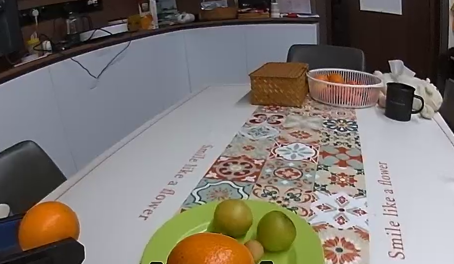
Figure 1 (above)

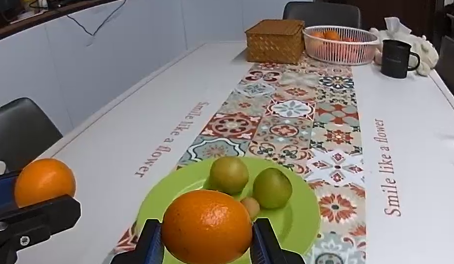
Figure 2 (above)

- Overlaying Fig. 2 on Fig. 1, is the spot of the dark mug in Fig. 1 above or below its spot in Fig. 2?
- Below.
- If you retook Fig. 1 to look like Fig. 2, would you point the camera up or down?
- Down.
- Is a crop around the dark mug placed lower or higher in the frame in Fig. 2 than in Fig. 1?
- Higher.
